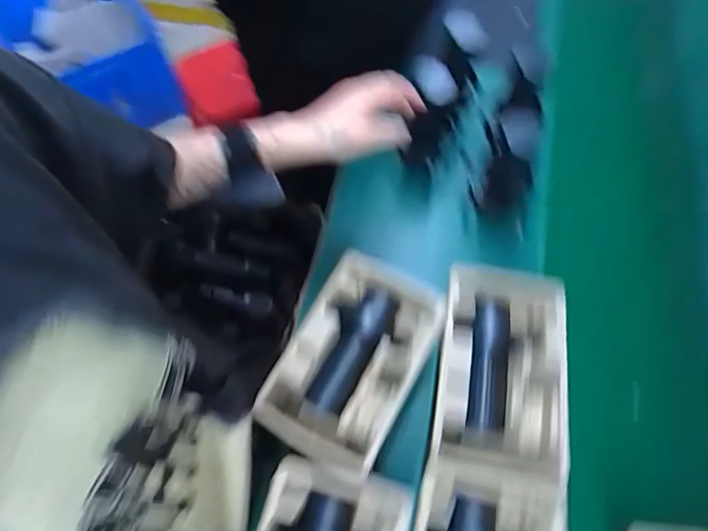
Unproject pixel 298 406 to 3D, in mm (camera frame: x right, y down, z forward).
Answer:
(-68, 172, 550)

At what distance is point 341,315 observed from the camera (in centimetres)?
56.0

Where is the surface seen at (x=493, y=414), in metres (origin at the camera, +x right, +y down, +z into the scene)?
(0.162, 0.173, 0.526)

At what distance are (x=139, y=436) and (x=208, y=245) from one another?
825 millimetres

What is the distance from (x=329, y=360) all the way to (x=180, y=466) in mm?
299

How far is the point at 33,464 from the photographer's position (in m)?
0.180

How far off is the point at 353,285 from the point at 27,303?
400 millimetres

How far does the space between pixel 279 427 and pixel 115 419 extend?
0.980ft

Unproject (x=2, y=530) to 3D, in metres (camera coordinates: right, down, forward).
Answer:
(-0.132, 0.100, 0.169)

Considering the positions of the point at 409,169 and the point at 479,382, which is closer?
the point at 479,382

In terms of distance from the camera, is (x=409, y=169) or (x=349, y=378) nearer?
(x=349, y=378)

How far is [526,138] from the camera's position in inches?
22.56

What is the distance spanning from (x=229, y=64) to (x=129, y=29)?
0.436 metres

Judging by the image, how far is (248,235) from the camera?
3.383ft

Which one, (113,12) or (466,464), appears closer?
(466,464)

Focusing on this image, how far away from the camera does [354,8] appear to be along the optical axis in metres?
0.693

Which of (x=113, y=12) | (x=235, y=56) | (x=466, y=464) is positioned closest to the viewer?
(x=466, y=464)

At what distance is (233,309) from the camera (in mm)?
1015

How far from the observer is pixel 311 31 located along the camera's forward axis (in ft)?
2.425

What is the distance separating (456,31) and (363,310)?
18.08 inches

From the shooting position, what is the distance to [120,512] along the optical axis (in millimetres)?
221

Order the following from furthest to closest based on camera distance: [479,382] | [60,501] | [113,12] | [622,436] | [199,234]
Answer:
[113,12] → [199,234] → [622,436] → [479,382] → [60,501]

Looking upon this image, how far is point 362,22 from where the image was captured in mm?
712
